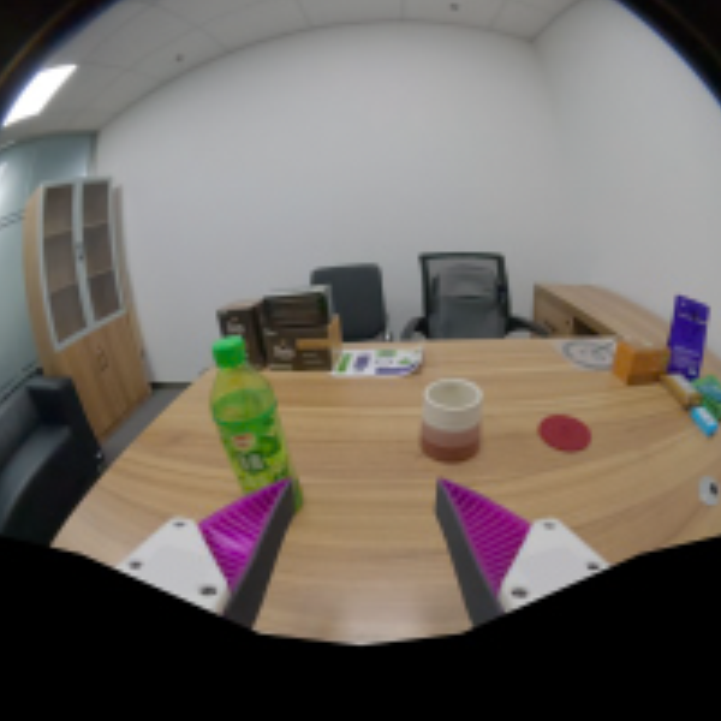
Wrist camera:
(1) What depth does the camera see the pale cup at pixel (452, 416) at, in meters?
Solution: Somewhere near 0.381 m.
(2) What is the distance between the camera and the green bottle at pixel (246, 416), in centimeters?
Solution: It's about 27.6 cm away.
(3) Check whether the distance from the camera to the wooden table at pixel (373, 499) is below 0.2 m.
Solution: No
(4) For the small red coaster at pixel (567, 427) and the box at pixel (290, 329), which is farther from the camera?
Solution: The box, by depth.
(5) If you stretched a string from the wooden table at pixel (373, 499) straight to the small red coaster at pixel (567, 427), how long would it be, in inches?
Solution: Estimated: 13.2 in.
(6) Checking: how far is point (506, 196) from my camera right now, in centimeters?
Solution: 148.4 cm, roughly.
